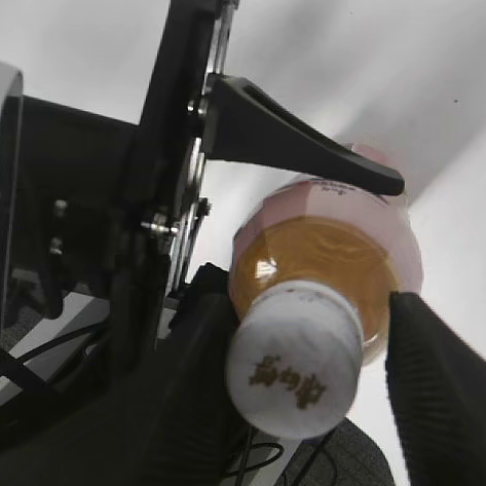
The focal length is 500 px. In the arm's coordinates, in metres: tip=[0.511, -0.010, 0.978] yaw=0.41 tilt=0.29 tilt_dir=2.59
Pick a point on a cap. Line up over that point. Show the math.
Cap: pixel (292, 362)
Spot straight below the gripper: (310, 333)
Offset right in the picture ~ 0.001 m
Offset up in the picture ~ 0.004 m
Picture right, in the arm's axes = (cos(yaw), sin(yaw)) = (cos(0.41), sin(0.41)) = (0.917, 0.399)
Picture up, in the arm's axes = (-sin(yaw), cos(yaw)) = (-0.399, 0.917)
Move = offset right * picture right + offset up * picture up = 0.001 * (0.917, 0.399) + 0.004 * (-0.399, 0.917) = (-0.001, 0.004) m
Goal = tip + move = (0.511, -0.010) + (-0.001, 0.004) = (0.510, -0.006) m
Distance to move = sqrt((-0.001)**2 + 0.004**2) = 0.004 m
Lined up before the move (within 0.02 m)? 0.004 < 0.02, so yes
